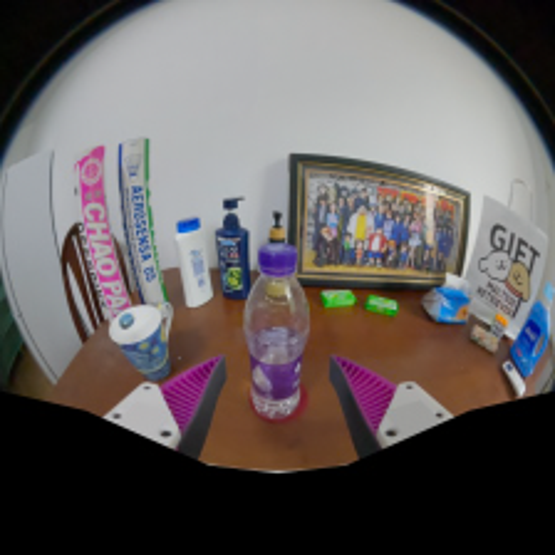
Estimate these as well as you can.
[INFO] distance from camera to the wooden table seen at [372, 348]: 0.384m
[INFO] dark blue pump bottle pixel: [234, 249]
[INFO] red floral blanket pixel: can't see any red floral blanket
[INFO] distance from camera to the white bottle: 0.449m
